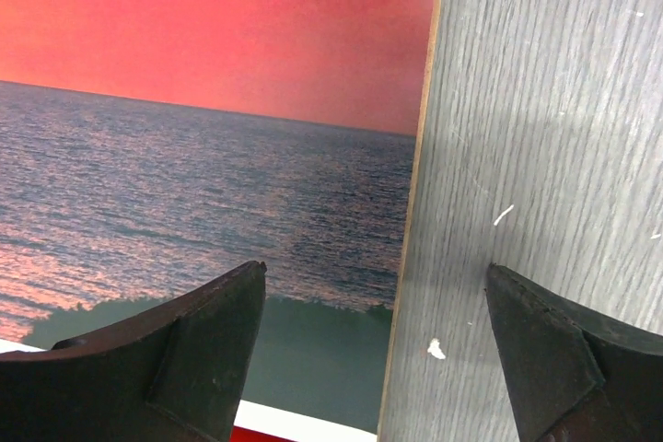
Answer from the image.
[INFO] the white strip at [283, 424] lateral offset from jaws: 0.045 m left
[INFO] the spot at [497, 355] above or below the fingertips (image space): below
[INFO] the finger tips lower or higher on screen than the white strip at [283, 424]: higher
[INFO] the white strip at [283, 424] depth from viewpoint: 0.189 m
